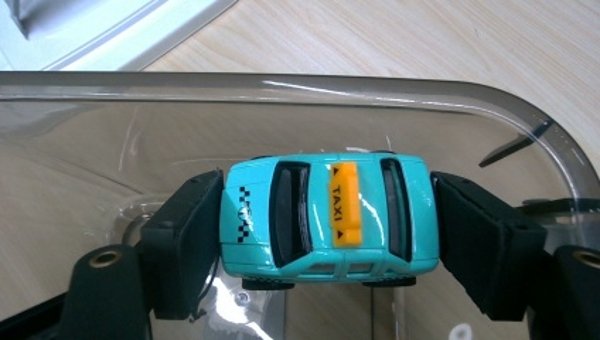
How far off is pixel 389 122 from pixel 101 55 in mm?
252

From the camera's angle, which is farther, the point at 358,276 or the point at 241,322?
the point at 241,322

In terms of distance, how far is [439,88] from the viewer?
89mm

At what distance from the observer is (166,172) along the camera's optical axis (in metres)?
0.220

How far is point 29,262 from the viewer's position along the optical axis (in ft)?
0.688

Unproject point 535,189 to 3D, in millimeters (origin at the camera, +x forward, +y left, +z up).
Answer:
(92, -71, -6)

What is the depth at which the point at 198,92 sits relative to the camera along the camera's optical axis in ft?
0.304

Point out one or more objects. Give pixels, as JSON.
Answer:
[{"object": "clear container", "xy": [497, 119]}]

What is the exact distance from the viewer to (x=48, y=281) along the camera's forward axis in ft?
0.676

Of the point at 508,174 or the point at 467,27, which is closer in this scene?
the point at 508,174

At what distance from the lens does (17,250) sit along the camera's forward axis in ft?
0.698

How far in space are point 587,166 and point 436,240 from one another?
4.7 cm

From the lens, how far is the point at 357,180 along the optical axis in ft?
0.258

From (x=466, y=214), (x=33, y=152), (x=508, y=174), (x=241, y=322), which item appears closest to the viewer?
(x=466, y=214)

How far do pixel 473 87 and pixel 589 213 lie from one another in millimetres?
45

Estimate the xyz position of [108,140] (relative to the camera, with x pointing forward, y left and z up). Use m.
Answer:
(0.229, 0.143, 0.021)

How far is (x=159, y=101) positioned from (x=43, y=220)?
192 mm

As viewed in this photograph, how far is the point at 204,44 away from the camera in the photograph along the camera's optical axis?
0.814ft
